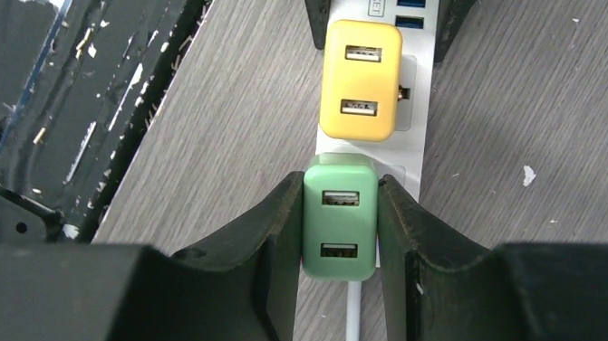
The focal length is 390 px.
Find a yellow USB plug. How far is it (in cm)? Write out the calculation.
Location: (363, 43)
Edges: (356, 139), (365, 22)
Size in pixels = √((365 - 356)² + (139 - 22)²) = 117 px
Physical size ≈ 3.9 cm
Depth = focal length × physical size / size in pixels = 390 × 3.9 / 117 = 13.0 cm
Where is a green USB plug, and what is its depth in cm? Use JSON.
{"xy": [339, 177], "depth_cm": 13.0}
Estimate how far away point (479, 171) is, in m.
0.204
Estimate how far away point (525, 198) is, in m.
0.203
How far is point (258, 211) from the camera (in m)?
0.104
